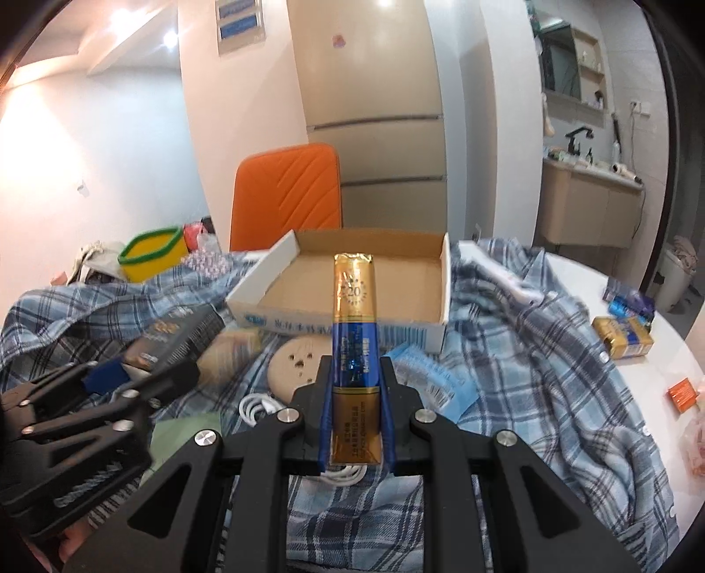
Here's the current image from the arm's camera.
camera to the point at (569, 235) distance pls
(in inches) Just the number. 41.4
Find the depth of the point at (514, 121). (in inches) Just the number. 31.9
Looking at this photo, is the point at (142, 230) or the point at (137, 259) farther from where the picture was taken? point at (142, 230)
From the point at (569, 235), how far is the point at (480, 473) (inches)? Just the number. 60.0
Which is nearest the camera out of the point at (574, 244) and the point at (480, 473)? point at (480, 473)
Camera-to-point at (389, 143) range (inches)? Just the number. 35.3
